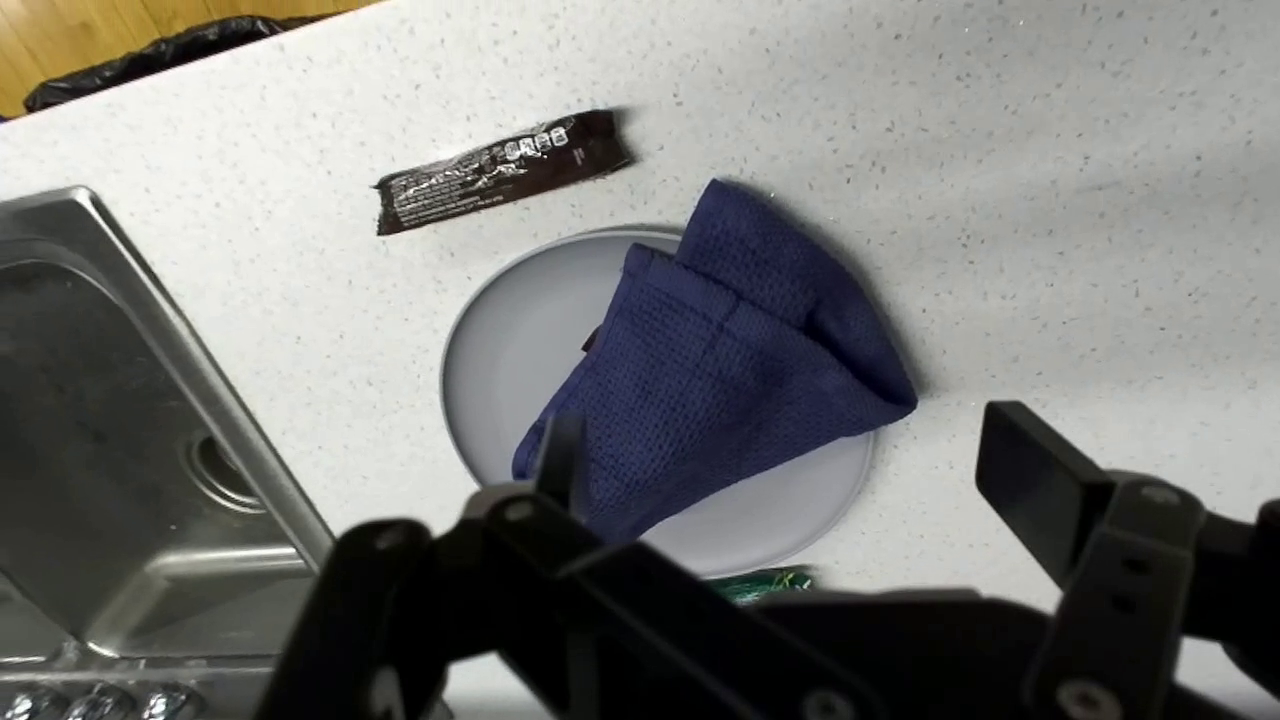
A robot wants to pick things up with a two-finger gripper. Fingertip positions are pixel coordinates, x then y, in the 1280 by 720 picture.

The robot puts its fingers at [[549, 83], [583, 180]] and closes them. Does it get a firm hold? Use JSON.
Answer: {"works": false, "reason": "off_balance"}

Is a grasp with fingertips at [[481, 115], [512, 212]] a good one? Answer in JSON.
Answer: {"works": true}

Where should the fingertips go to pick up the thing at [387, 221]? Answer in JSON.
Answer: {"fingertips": [[476, 119], [516, 209]]}

